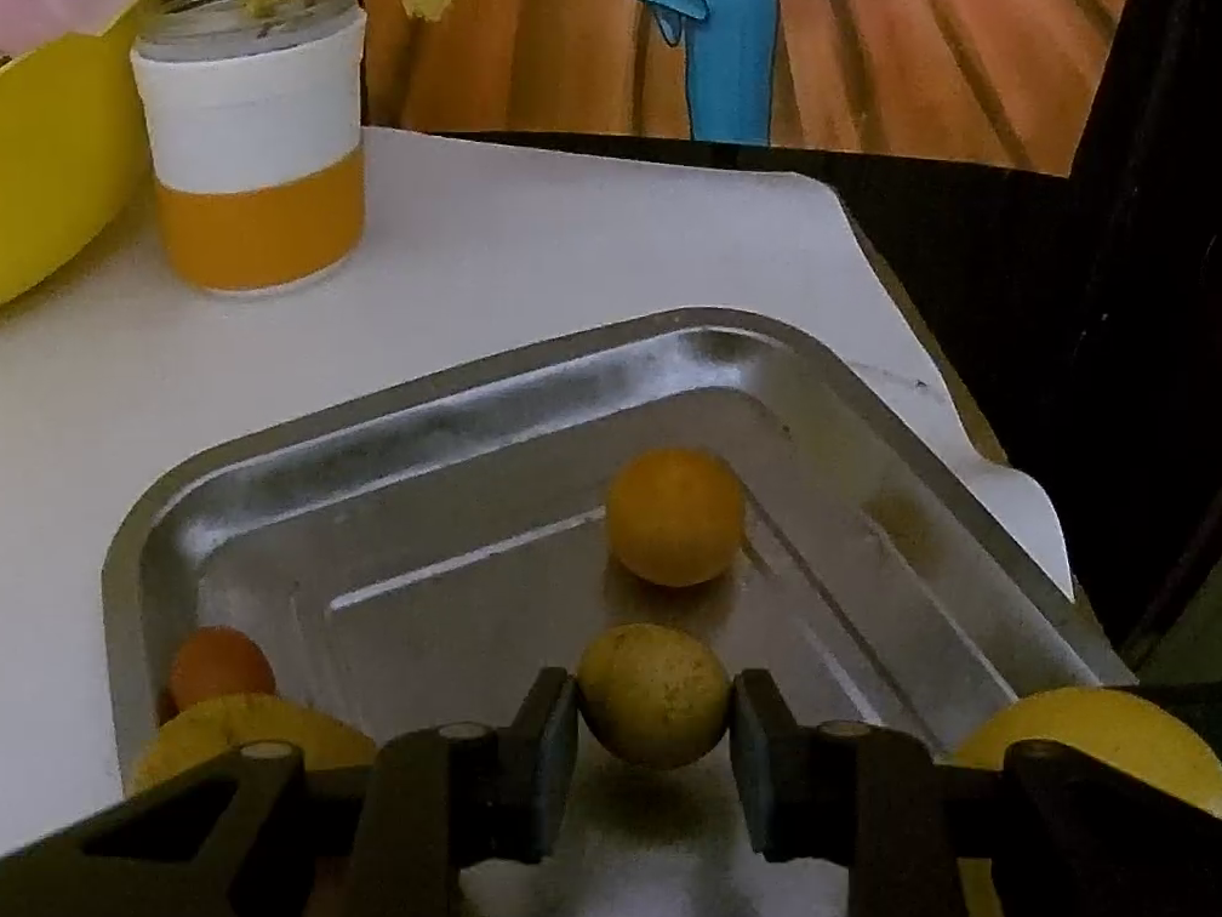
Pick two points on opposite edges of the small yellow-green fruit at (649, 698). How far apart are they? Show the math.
Physical span ≈ 2.6 cm
Edges: (639, 767), (661, 625)
Span in the image = √((661 − 639)² + (767 − 625)²) = 144 px
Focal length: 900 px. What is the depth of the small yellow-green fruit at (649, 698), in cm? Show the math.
Depth = focal length × physical span / span in the image = 900 × 2.6 / 144 = 16.2 cm
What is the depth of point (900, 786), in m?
0.09
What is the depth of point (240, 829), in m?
0.08
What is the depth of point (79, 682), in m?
0.18
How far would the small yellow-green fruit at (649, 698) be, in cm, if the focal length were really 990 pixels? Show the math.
Depth = focal length × physical span / span in the image = 990 × 2.6 / 144 = 17.9 cm
